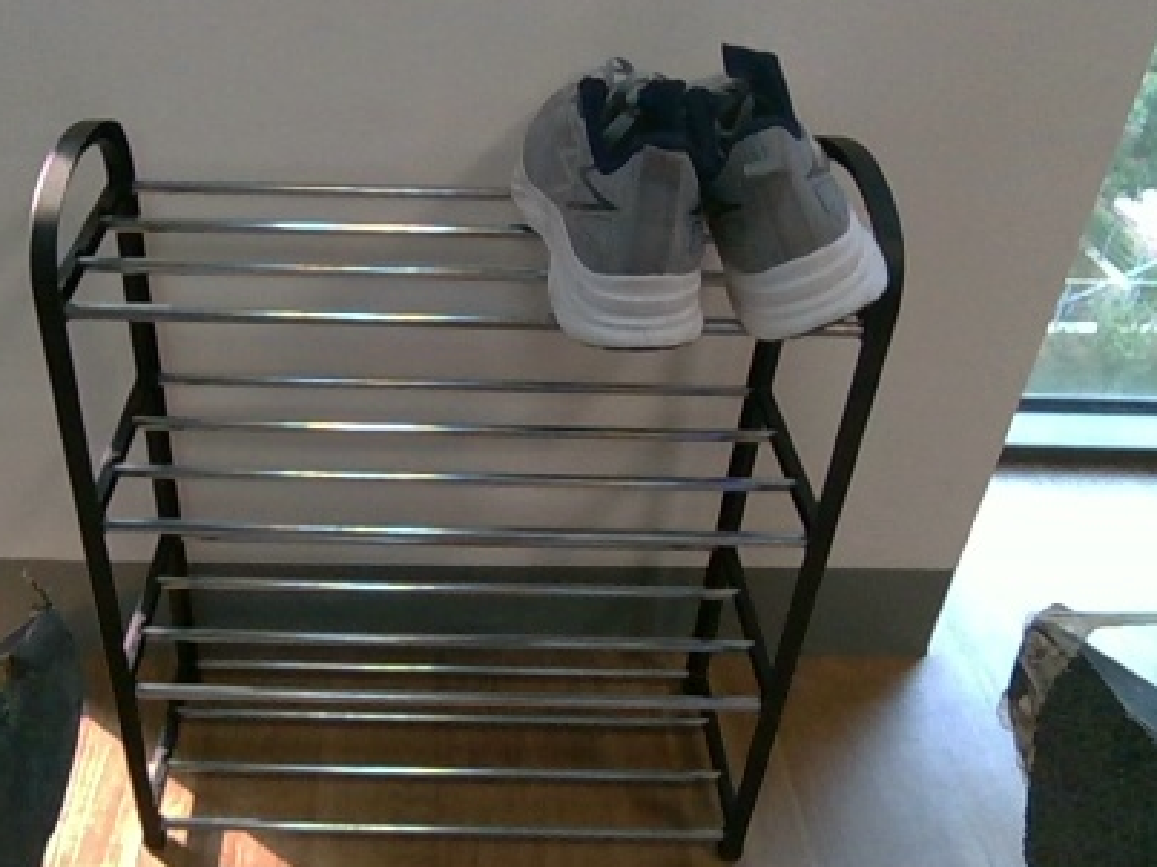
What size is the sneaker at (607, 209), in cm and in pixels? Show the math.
True span ≈ 13.7 cm
Opposite edges: (589, 76), (626, 346)
Apparent span = √((626 - 589)² + (346 - 76)²) = 273 px
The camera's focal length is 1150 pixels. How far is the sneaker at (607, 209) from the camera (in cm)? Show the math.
Depth = focal length · true span / apparent span = 1150 · 13.7 / 273 = 57.7 cm
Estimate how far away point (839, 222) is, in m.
0.539
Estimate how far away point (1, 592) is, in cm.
95.4
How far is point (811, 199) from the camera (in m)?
0.534
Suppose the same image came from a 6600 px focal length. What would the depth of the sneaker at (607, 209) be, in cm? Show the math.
Depth = focal length · true span / apparent span = 6600 · 13.7 / 273 = 331.2 cm
